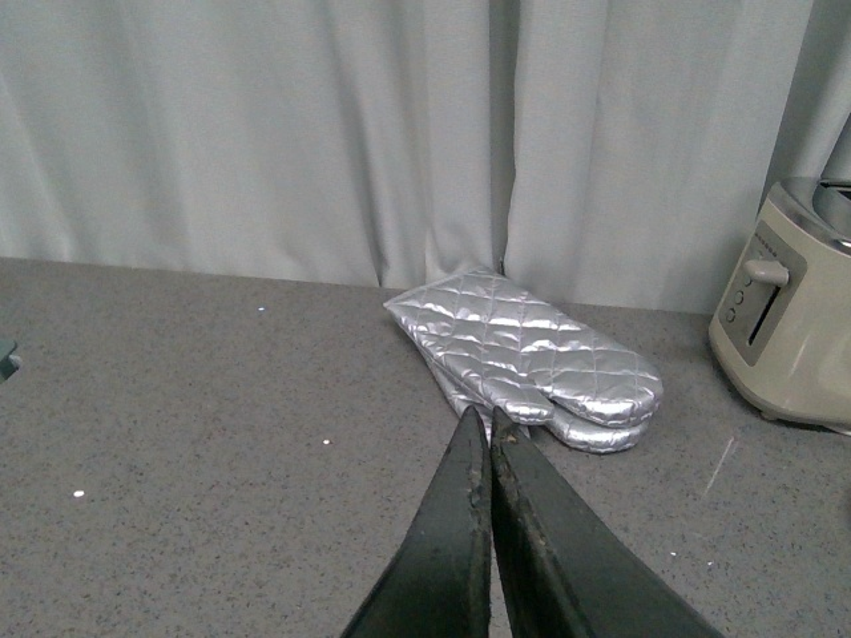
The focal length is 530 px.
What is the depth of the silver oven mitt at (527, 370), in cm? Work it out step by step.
Actual size ≈ 27.4 cm
Edge pixels: (398, 296), (640, 435)
Size in the image = √((640 - 398)² + (435 - 296)²) = 279 px
Distance from the camera = focal length × actual size / size in the image = 530 × 27.4 / 279 = 52.1 cm
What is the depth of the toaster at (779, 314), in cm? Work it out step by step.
Actual size ≈ 21.2 cm
Edge pixels: (779, 182), (779, 418)
Size in the image = 418 - 182 = 236 px
Distance from the camera = focal length × actual size / size in the image = 530 × 21.2 / 236 = 47.6 cm
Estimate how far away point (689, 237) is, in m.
0.580
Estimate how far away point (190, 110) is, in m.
0.561
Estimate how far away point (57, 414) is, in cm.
47.0
